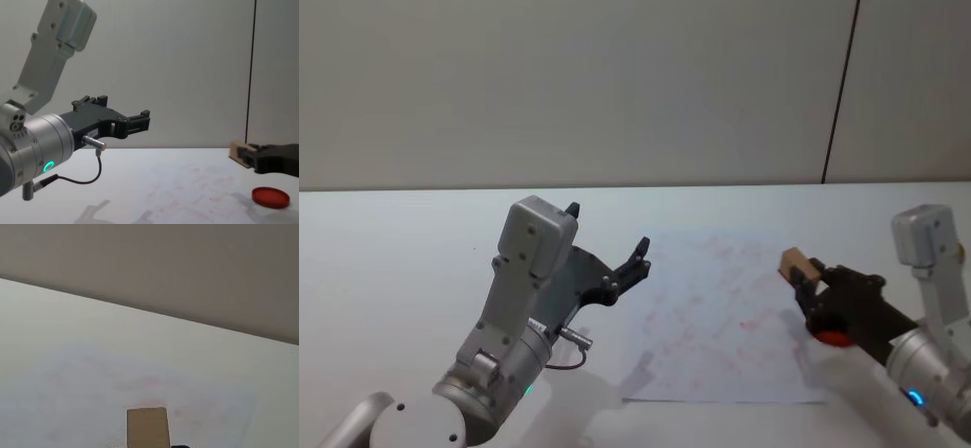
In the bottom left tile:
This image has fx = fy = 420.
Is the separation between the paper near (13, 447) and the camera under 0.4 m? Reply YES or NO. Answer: YES
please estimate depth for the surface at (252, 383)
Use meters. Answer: 0.379
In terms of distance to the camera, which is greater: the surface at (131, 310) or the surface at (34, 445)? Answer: surface at (131, 310)
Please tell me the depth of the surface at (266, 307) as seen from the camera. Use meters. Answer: 0.440
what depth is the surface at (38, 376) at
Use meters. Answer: 0.376
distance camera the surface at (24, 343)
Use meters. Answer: 0.422
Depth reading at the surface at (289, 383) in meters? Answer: 0.381
